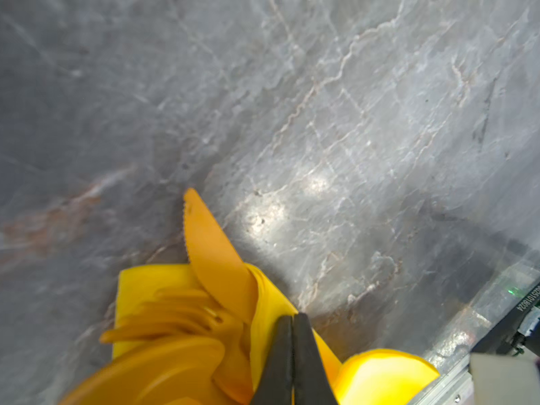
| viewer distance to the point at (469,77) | 9.5 cm |
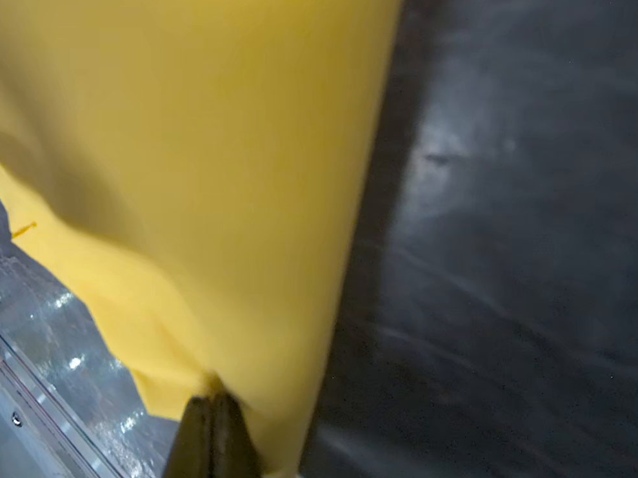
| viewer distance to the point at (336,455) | 9.0 cm |
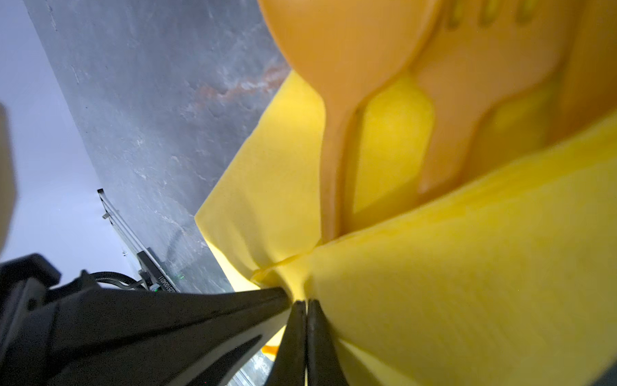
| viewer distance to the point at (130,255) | 50.3 cm |
